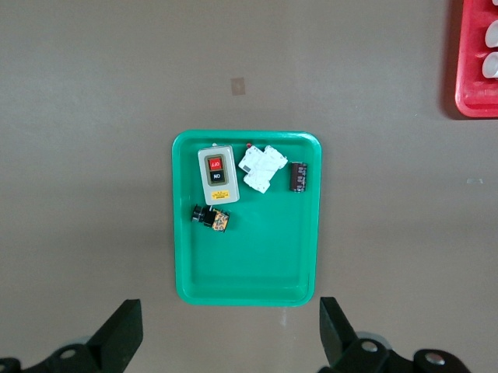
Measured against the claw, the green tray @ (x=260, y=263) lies right.
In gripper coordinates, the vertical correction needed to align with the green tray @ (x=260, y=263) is 4.7 inches down.
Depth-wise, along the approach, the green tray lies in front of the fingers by 16.5 inches.
